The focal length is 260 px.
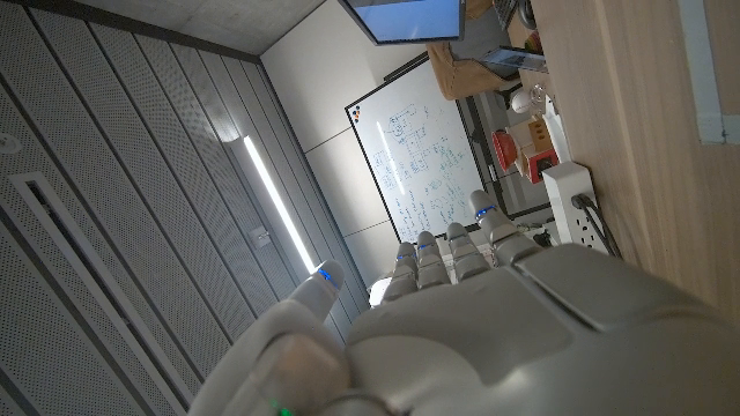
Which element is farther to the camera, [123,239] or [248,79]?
[248,79]

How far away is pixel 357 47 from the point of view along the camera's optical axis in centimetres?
210.8

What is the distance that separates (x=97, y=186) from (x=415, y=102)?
1807 mm

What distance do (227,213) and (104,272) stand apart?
2.135 ft

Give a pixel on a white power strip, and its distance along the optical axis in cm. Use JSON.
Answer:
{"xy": [567, 183], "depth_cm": 38.9}

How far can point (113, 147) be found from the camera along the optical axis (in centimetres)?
118.7

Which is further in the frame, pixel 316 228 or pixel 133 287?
pixel 316 228

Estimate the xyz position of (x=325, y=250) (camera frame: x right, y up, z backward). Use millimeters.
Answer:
(-433, -255, -2424)

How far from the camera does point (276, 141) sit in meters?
2.241

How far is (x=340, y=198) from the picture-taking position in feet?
8.433

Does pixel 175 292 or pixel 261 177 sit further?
pixel 261 177

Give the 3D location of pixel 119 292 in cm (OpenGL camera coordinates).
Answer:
(-103.8, -27.4, -105.8)

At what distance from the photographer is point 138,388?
103.0 cm

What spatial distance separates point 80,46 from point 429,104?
187.9cm

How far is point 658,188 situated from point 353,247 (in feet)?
8.237

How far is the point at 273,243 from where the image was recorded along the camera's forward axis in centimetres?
187.7

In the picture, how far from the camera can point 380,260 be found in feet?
8.712

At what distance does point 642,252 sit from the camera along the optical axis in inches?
12.36
